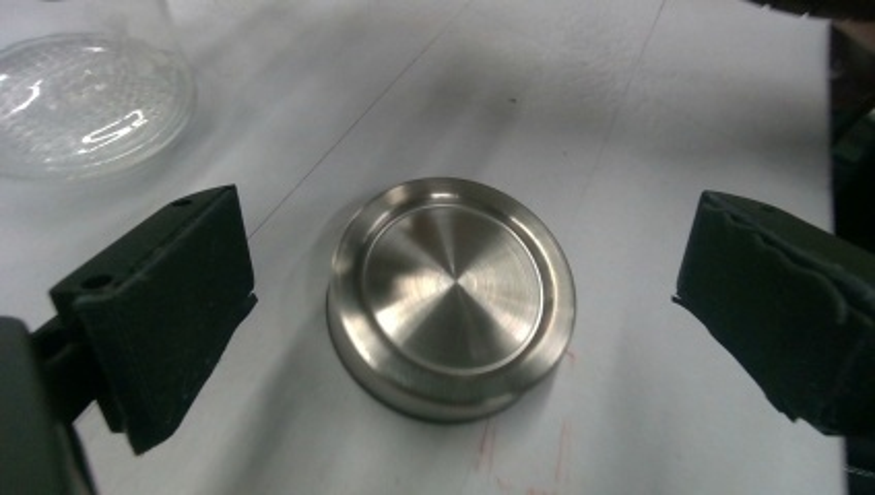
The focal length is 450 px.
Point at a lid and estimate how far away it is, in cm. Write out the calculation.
Location: (450, 289)
Endpoints: (329, 299), (572, 299)
Apparent size = 572 - 329 = 243 px
Physical size ~ 7.1 cm
Depth = focal length * physical size / apparent size = 450 * 7.1 / 243 = 13.1 cm
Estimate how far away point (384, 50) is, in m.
0.202
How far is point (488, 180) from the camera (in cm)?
17.5
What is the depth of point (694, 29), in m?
0.266
